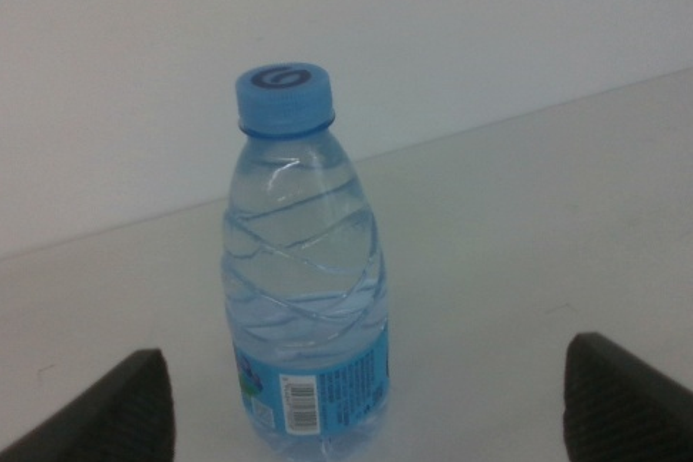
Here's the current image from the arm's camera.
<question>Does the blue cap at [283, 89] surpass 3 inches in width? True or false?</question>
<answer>False</answer>
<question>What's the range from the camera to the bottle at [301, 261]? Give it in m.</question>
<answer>~0.227 metres</answer>
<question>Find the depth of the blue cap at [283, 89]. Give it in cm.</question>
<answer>~22.0 centimetres</answer>
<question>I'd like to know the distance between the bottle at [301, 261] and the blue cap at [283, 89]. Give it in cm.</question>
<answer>~6.0 centimetres</answer>
